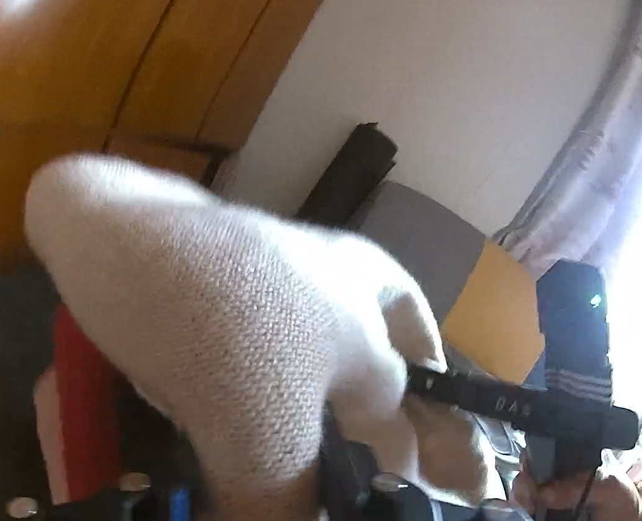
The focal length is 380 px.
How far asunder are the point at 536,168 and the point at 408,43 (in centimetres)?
66.1

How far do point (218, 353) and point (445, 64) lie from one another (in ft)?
4.874

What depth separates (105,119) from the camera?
0.608 metres

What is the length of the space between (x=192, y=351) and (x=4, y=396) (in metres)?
0.357

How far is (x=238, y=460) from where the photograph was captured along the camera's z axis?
8.3 centimetres

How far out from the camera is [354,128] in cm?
135.6

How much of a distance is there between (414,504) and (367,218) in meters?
1.199

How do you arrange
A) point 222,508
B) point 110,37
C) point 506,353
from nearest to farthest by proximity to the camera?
point 222,508 < point 110,37 < point 506,353

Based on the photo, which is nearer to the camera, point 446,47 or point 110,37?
point 110,37

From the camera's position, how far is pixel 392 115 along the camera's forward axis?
1.324 m

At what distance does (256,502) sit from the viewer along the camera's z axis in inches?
3.20

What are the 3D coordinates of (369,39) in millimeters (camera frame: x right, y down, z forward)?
(211, -841, 1270)

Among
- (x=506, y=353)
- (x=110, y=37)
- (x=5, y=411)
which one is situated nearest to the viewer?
(x=5, y=411)

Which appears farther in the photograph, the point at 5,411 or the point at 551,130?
the point at 551,130

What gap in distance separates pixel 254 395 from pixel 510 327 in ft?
4.112

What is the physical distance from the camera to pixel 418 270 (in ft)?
3.832

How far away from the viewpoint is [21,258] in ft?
1.779

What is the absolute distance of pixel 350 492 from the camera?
0.244 ft

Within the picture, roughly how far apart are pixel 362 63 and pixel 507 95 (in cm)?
56.2

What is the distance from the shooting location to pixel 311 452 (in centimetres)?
9.1

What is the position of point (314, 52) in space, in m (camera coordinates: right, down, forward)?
(0.003, -0.798, 1.301)

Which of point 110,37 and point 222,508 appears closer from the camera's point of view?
point 222,508

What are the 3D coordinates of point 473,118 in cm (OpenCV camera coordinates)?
(58.0, -53.6, 127.8)
